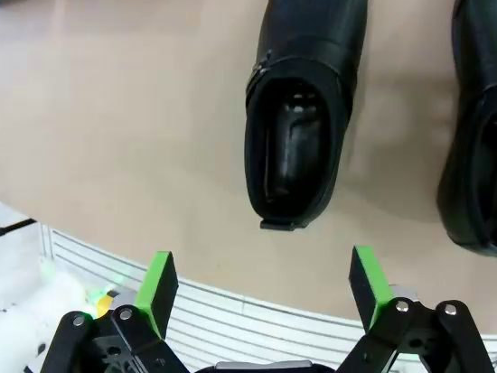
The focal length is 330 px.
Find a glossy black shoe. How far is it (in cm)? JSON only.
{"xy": [301, 84], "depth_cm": 21.6}
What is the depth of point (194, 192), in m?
0.348
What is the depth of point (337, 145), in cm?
21.2
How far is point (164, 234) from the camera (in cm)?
37.0
